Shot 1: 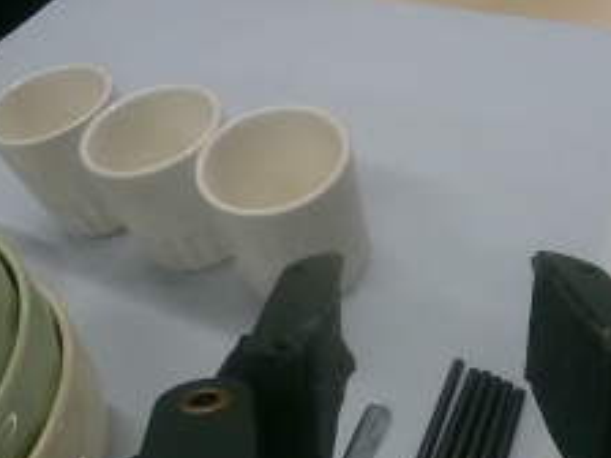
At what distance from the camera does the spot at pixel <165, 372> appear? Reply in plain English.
The z-distance from the camera to the spot at pixel <165, 372> is 26.6 centimeters.

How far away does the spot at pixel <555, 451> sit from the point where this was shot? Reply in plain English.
The camera is separated from the spot at pixel <555, 451> by 20.1 centimeters.

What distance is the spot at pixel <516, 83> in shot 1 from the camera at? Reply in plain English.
The spot at pixel <516, 83> in shot 1 is at a depth of 34.4 centimeters.

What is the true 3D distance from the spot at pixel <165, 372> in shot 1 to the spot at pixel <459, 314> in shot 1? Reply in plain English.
The estimated distance from the spot at pixel <459, 314> in shot 1 to the spot at pixel <165, 372> in shot 1 is 13.1 centimeters.

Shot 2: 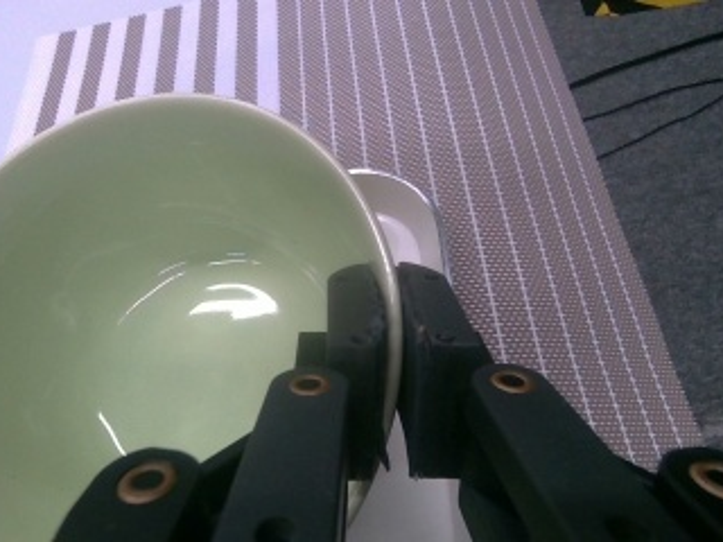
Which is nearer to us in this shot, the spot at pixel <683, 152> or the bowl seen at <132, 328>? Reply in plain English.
Between the spot at pixel <683, 152> and the bowl seen at <132, 328>, the one more in the foreground is the bowl seen at <132, 328>.

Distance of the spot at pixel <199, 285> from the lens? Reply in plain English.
The camera is separated from the spot at pixel <199, 285> by 17.4 centimeters.

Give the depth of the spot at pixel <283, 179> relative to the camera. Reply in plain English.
Seen from the camera, the spot at pixel <283, 179> lies at a depth of 13.0 centimeters.

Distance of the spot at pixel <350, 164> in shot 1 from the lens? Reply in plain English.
The distance between the lens and the spot at pixel <350, 164> in shot 1 is 23.2 centimeters.

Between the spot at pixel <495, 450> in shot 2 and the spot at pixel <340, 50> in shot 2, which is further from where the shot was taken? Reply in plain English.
Comparing the spot at pixel <495, 450> in shot 2 and the spot at pixel <340, 50> in shot 2, the more distant object is the spot at pixel <340, 50> in shot 2.

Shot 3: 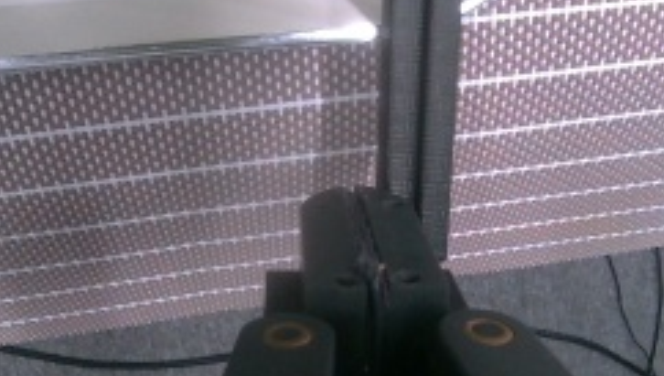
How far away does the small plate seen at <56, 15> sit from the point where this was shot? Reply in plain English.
The distance from the camera to the small plate seen at <56, 15> is 9.8 centimeters.

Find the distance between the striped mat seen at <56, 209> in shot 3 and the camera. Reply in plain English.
From where the picture was taken, the striped mat seen at <56, 209> in shot 3 is about 12.5 centimeters away.

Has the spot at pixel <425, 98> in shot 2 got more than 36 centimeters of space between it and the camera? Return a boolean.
False

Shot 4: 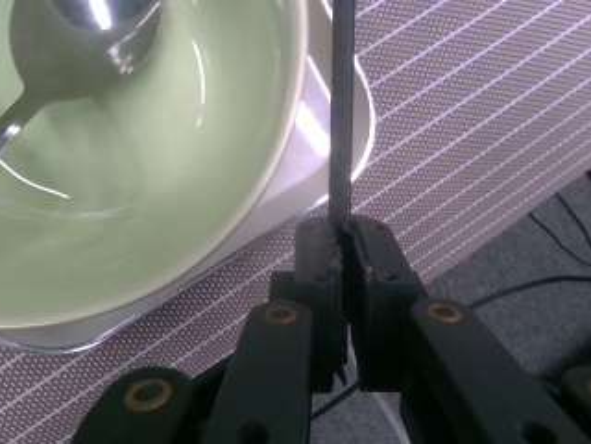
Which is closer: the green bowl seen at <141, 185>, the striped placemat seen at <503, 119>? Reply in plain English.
Of the green bowl seen at <141, 185> and the striped placemat seen at <503, 119>, the camera is closer to the green bowl.

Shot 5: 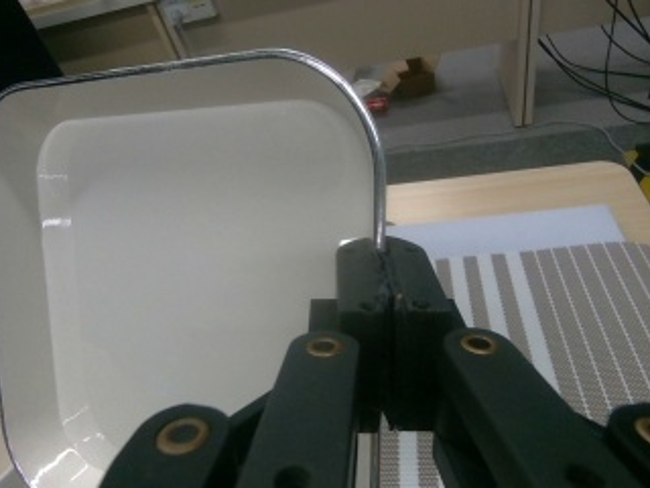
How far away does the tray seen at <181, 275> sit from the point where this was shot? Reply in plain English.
The z-distance from the camera to the tray seen at <181, 275> is 18.0 centimeters.

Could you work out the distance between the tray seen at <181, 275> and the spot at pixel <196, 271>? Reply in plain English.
The real-world distance between the tray seen at <181, 275> and the spot at pixel <196, 271> is approximately 0.7 centimeters.

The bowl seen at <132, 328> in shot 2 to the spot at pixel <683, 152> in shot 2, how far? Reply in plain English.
The actual distance between the bowl seen at <132, 328> in shot 2 and the spot at pixel <683, 152> in shot 2 is close to 106.6 centimeters.

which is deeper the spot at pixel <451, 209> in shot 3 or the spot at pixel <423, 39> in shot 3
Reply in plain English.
Of the spot at pixel <451, 209> in shot 3 and the spot at pixel <423, 39> in shot 3, the more distant from the viewpoint is the spot at pixel <451, 209> in shot 3.

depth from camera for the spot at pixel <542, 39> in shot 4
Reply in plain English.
The range from the camera to the spot at pixel <542, 39> in shot 4 is 17.0 centimeters.

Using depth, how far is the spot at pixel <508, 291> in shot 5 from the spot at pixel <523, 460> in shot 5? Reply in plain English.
The distance separating the spot at pixel <508, 291> in shot 5 and the spot at pixel <523, 460> in shot 5 is roughly 31.0 centimeters.

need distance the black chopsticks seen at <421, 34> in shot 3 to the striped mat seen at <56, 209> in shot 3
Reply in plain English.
Taking depth into account, the black chopsticks seen at <421, 34> in shot 3 and the striped mat seen at <56, 209> in shot 3 are 8.6 centimeters apart.

